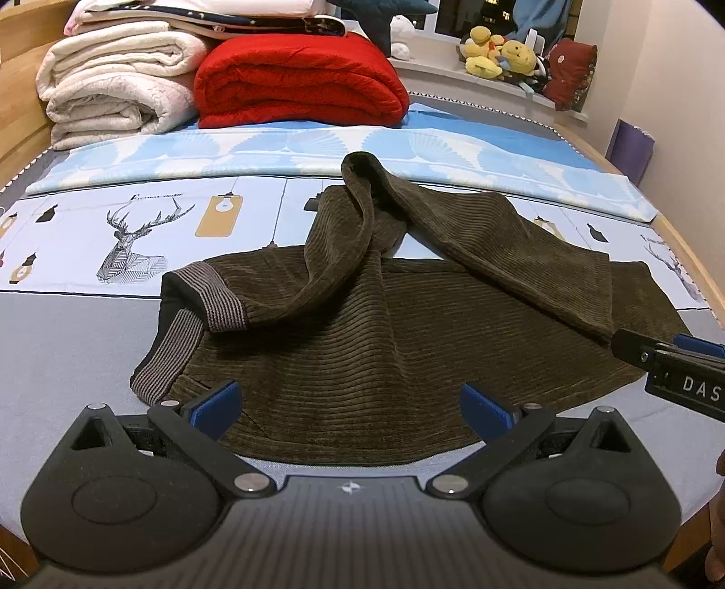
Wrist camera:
Is distance camera to the bed seen at 81,326 smaller than 0.2 metres?
nope
What's the as-the-crow-flies distance from the spot at 559,371 to the spot at 562,57? (Unit: metres) Use a full sentence.
Measured in 3D, the distance from the spot at 559,371 to the spot at 562,57 is 1.562 metres.
What is the depth value of the spot at 562,57? (Unit: metres) Use a full sentence.
Looking through the camera, the spot at 562,57 is about 1.015 metres away.
Give me the range from the camera to the spot at 244,50. (Unit: metres) Use a full sentence.
In camera coordinates, the spot at 244,50 has a depth of 0.636 metres.
